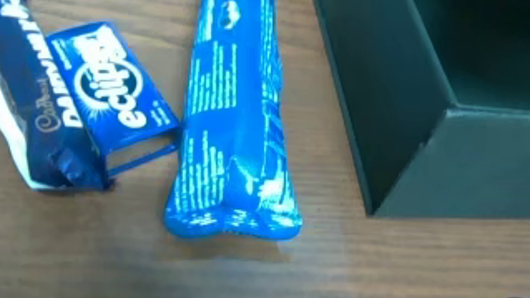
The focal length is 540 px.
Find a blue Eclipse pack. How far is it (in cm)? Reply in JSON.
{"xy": [132, 125], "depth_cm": 24.1}
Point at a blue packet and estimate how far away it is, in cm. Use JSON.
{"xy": [231, 190], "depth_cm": 22.1}
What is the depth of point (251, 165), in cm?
22.3
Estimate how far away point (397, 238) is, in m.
0.25
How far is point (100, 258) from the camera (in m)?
0.22
